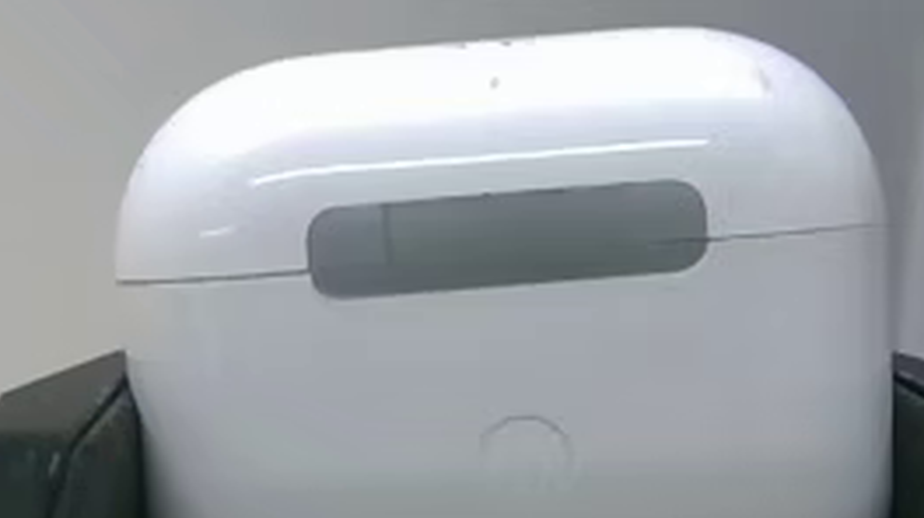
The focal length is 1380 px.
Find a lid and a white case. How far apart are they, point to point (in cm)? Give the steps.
Lid: pixel (285, 145), depth ≈ 8.5 cm
White case: pixel (512, 323), depth ≈ 8.6 cm
Gap across the image ≈ 1.8 cm
Depth gap = 8.6 − 8.5 = 0.1 cm
Straight-line distance = √(gap across the image² + depth gap²) = √(1.8² + 0.1²) = 1.8 cm
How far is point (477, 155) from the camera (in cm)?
8.4
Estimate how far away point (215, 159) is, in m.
0.09
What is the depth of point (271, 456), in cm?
8.7
